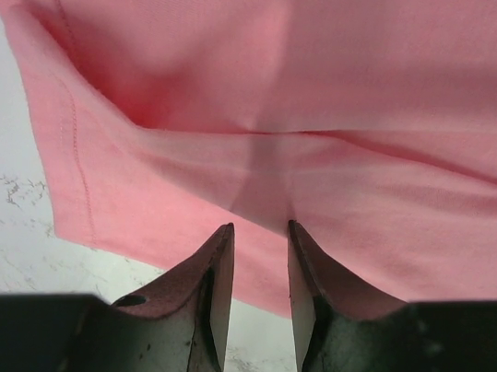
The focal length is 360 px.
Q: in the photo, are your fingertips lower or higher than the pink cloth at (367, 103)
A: lower
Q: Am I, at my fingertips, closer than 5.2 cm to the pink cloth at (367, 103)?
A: no
